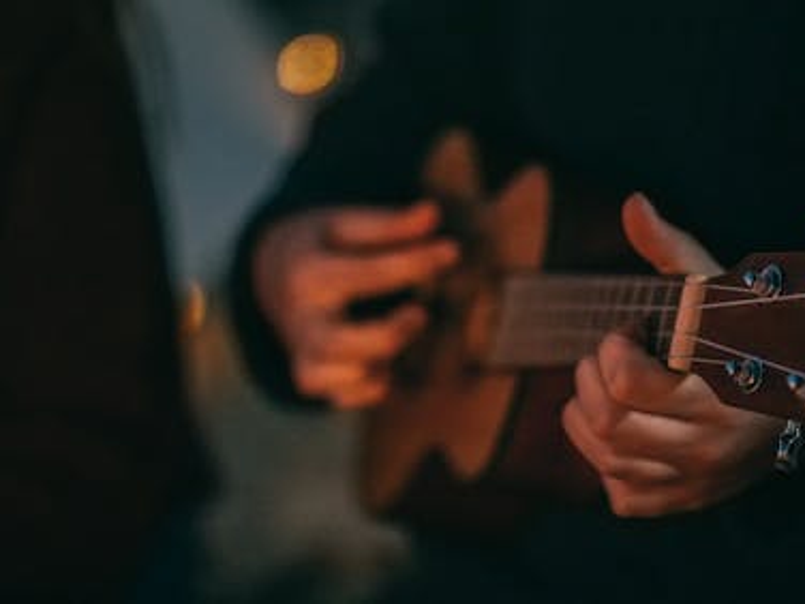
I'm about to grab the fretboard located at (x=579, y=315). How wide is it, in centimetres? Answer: around 4 centimetres
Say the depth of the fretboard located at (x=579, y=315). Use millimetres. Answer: around 799 millimetres
